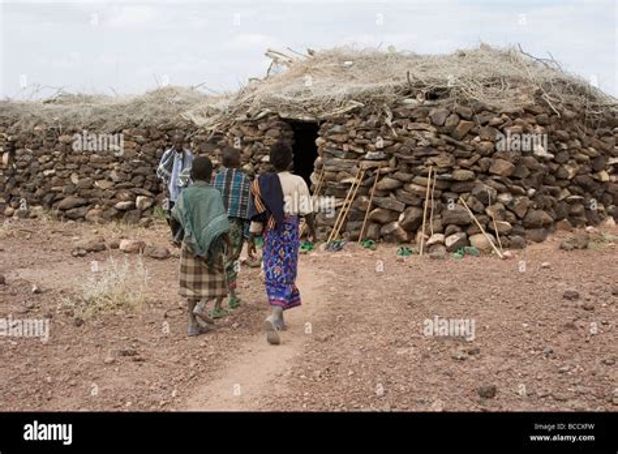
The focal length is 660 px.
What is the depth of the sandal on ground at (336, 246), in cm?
854.7
